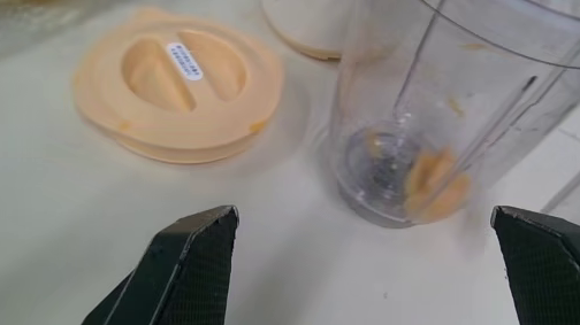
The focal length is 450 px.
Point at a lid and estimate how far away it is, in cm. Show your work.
Location: (184, 90)
Endpoints: (86, 55), (268, 121)
Apparent span = √((268 - 86)² + (121 - 55)²) = 194 px
Real span ≈ 11.8 cm
Depth = focal length · real span / apparent span = 450 · 11.8 / 194 = 27.4 cm
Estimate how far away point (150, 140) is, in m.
0.26
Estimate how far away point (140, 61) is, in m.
0.29
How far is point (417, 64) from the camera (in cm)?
18.4
